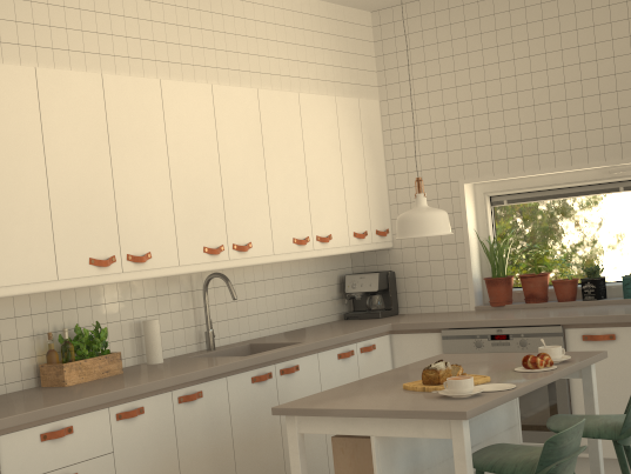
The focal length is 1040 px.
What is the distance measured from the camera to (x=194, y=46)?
533 cm

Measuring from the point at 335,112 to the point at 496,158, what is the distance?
3.33 ft

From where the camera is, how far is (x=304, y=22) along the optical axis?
20.4 feet

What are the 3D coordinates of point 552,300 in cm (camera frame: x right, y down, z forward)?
(143, 39, 646)

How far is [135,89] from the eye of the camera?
491 cm

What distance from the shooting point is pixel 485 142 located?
649 cm

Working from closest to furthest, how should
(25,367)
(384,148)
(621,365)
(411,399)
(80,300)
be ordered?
1. (411,399)
2. (25,367)
3. (80,300)
4. (621,365)
5. (384,148)

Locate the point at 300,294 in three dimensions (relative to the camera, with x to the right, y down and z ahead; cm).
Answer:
(-10, 36, 651)

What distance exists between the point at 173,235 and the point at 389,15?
2528 mm

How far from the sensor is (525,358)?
4.26 m

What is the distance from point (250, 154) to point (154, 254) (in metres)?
0.98

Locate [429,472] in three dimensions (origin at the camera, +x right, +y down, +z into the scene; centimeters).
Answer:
(44, 91, 404)

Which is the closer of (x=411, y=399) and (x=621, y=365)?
(x=411, y=399)

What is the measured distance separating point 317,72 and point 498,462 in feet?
10.6

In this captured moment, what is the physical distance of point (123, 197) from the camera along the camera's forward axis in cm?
478

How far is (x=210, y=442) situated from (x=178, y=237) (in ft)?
3.33

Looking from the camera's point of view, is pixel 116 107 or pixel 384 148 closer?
pixel 116 107

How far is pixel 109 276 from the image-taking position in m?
4.66

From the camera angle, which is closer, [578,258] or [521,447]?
[521,447]

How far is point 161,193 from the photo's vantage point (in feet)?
16.4

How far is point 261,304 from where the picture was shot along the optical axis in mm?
6167

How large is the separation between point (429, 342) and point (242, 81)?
6.11 ft

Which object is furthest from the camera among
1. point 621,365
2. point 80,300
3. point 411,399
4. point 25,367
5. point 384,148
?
point 384,148
